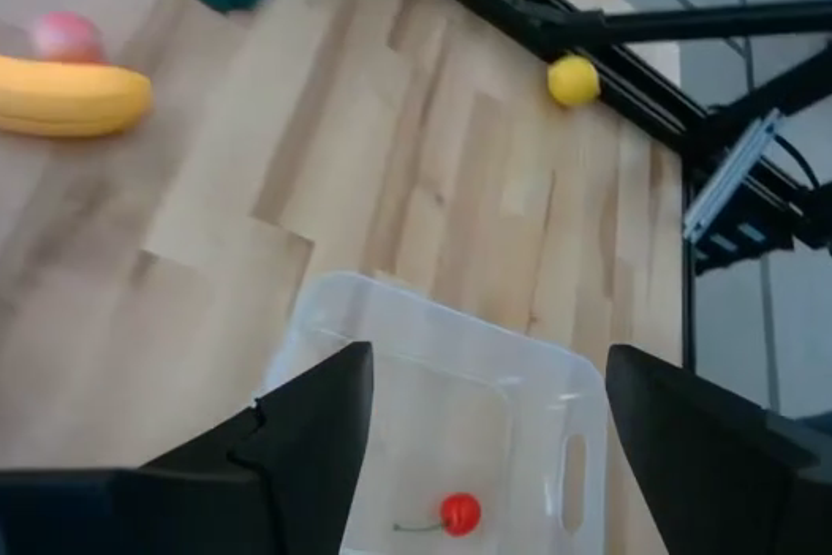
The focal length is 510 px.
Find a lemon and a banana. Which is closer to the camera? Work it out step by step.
Lemon: pixel (571, 81), depth ≈ 48.1 cm
Banana: pixel (43, 90), depth ≈ 24.6 cm
Comparison: 24.6 < 48.1
Closer: banana
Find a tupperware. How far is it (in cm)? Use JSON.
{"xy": [440, 413], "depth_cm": 34.2}
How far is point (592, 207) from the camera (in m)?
0.483
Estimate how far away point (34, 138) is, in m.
0.264
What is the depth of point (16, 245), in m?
0.248
